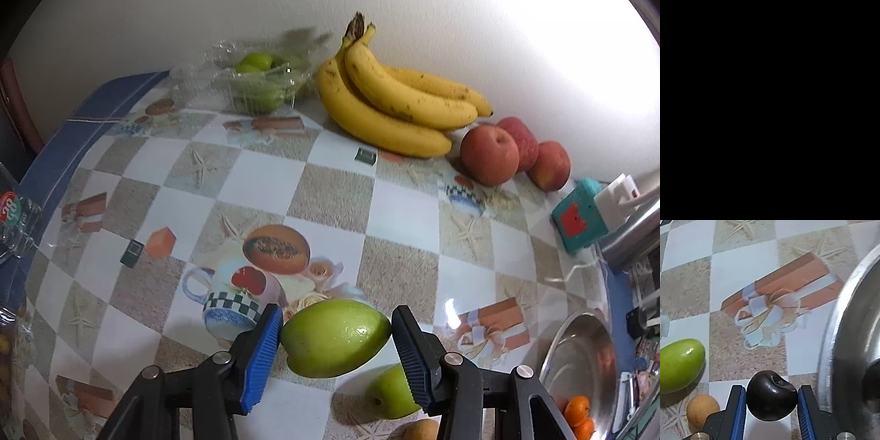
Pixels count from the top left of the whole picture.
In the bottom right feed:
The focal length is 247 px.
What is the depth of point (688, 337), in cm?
21.5
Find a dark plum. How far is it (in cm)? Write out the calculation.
Location: (771, 395)
Edge pixels: (748, 382), (790, 413)
Apparent size = sqrt((790 - 748)^2 + (413 - 382)^2) = 52 px
Real size: about 2.6 cm
Depth = focal length * real size / apparent size = 247 * 2.6 / 52 = 12.4 cm
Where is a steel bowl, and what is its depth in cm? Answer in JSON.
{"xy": [854, 302], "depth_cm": 14.9}
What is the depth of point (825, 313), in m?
0.18
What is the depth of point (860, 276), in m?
0.15
